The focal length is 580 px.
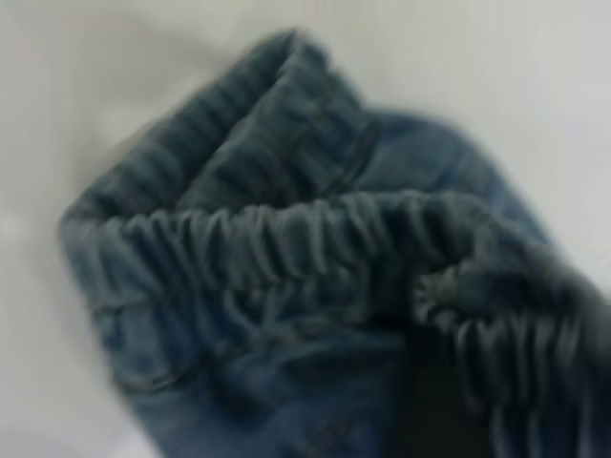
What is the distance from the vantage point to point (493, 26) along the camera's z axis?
0.781 feet

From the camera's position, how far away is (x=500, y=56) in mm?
241

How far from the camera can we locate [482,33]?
23.5 cm

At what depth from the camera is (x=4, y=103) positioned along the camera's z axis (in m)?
0.146

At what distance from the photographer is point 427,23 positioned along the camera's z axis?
0.218m

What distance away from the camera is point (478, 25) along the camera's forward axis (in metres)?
0.233
